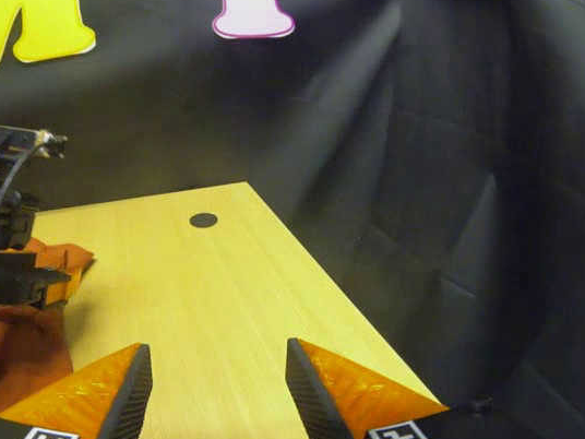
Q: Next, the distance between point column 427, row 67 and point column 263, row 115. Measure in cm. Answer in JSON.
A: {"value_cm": 42.5}
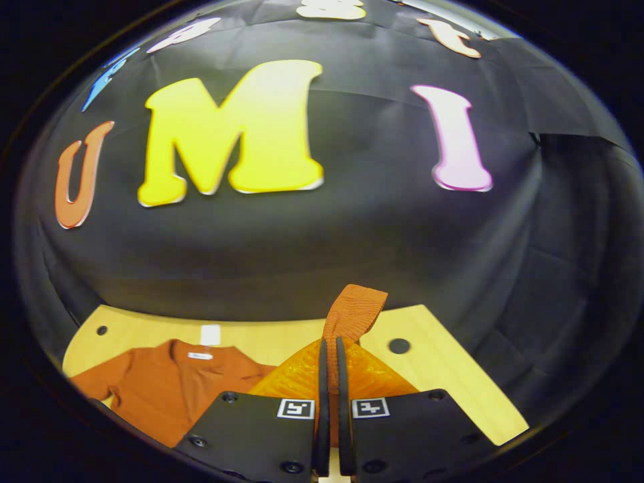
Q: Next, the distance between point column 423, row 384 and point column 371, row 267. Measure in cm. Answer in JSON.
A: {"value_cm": 30.3}
